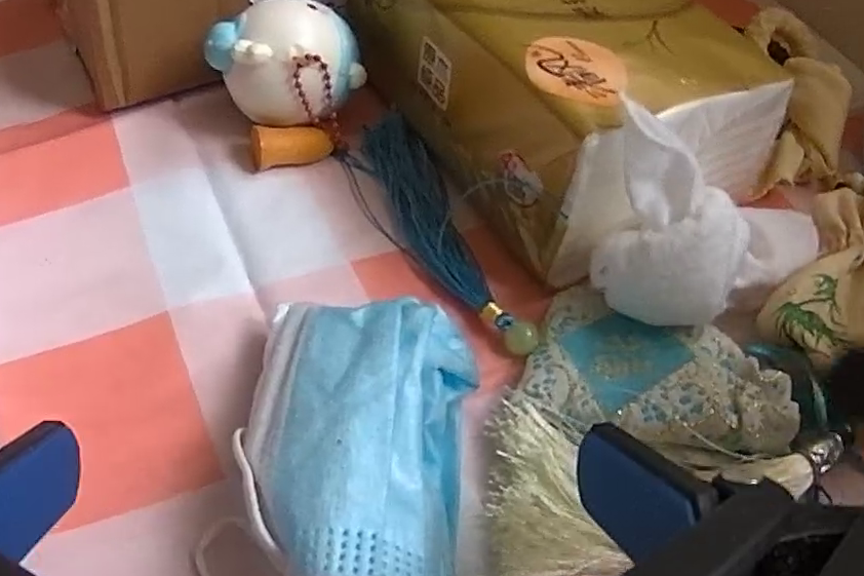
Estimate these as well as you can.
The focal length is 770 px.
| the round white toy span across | 4.5 cm |
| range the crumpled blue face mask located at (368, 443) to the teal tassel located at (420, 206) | 11.0 cm |
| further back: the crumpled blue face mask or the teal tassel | the teal tassel |
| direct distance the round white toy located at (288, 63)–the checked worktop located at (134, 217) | 7.0 cm |
